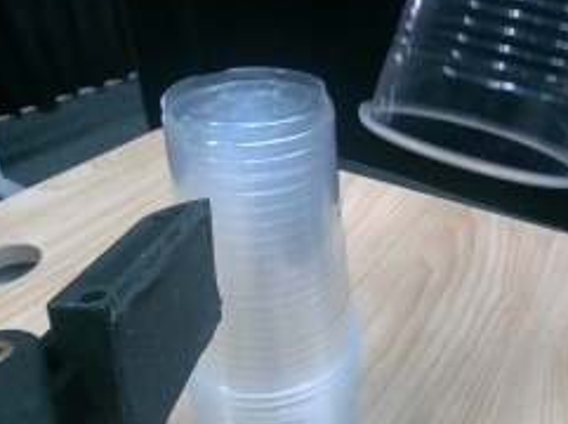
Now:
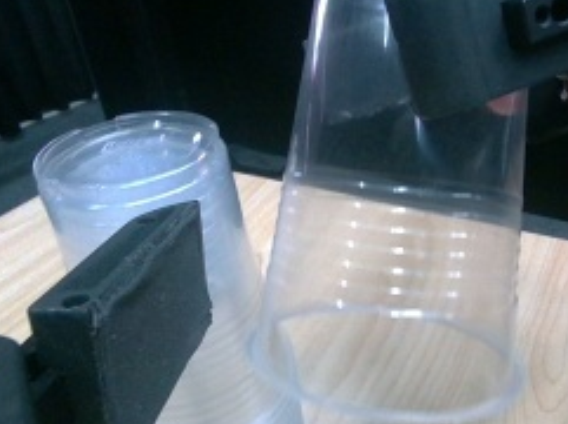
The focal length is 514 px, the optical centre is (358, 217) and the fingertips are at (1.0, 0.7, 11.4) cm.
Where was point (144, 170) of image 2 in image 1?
[261, 116]
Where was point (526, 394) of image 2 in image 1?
[564, 386]
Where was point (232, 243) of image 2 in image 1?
[326, 201]
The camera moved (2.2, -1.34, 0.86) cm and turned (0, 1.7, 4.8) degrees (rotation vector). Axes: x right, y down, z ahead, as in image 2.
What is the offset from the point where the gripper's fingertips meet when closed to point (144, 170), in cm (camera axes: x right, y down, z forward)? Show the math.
Match in image 1: (261, 116)
Lens distortion: small
Corrected for the turn = (261, 116) rotated by (0, -1.7, -4.8) degrees = (237, 125)
Parallax in x = 237 − 144 = 93 px
Pixels from centre = 237 − 358 = -121 px
Depth = (focal length × move right − pixels from centre × move ahead) / parallax = (514 × 2.2 − (-121) × 0.86) / 93 = (1130.8 − (-104.06)) / 93 = 1234.86 / 93 = 13.3 cm
Right of the camera = (x − centre x) × depth / focal length = (144 − 358) × 13.3 / 514 = -5.5 cm
Down from the camera = (y − centre y) × depth / focal length = (170 − 217) × 13.3 / 514 = -1.2 cm
Offset = (right, down, depth) − fingertips = (-5.5, -1.2, 13.3) − (1.0, 0.7, 11.4) = (-6.5, -1.9, 1.9) cm
Is that point where the fingertips would close? no
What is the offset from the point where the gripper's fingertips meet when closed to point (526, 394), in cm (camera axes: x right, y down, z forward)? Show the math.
Match in image 1: (564, 386)
Lens distortion: small
Corrected for the turn = (564, 386) rotated by (0, -1.7, -4.8) degrees = (560, 367)
Parallax in x = 560 − 526 = 34 px
Pixels from centre = 560 − 358 = 202 px
Depth = (focal length × move right − pixels from centre × move ahead) / parallax = (514 × 2.2 − 202 × 0.86) / 34 = (1130.8 − 173.72) / 34 = 957.08 / 34 = 28.1 cm
Right of the camera ≈ 9.3 cm
Down from the camera ≈ 9.8 cm
Offset = (right, down, depth) − fingertips = (9.3, 9.8, 28.1) − (1.0, 0.7, 11.4) = (8.3, 9.1, 16.7) cm
Is that point where the fingertips would close? no
